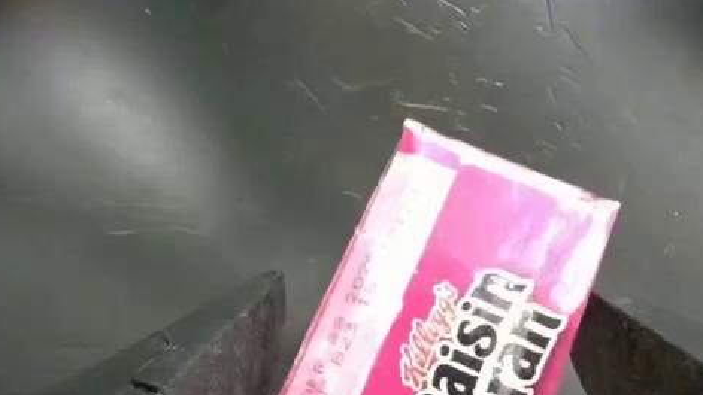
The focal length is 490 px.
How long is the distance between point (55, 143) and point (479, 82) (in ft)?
0.654

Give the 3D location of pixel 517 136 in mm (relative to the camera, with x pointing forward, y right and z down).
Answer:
(217, 75, -28)

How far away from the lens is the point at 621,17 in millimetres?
228

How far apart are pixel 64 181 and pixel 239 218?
0.084 m

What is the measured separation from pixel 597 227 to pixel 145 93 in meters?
0.219

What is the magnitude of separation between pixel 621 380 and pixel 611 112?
0.557ft

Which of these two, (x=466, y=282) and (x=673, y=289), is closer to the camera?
(x=466, y=282)

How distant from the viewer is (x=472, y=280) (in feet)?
0.272

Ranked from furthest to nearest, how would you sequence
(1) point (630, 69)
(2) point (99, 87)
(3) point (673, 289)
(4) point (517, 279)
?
(2) point (99, 87), (1) point (630, 69), (3) point (673, 289), (4) point (517, 279)

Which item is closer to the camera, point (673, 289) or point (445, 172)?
point (445, 172)

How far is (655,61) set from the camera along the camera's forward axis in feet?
0.722

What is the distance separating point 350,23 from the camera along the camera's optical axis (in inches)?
9.48

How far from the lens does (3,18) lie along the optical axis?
0.857 feet

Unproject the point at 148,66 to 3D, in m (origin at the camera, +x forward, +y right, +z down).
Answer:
(0.246, -0.097, -0.063)

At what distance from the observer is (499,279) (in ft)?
0.271

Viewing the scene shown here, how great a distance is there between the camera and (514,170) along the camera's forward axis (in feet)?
0.287

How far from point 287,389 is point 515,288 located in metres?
0.043

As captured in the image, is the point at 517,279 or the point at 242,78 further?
the point at 242,78

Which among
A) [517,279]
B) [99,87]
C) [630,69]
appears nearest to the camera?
[517,279]

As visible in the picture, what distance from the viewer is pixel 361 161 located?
221mm

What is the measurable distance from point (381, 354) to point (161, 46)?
21.6 centimetres

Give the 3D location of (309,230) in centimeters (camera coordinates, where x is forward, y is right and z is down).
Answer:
(21.6, -1.8, 1.4)

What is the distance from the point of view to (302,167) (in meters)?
0.224
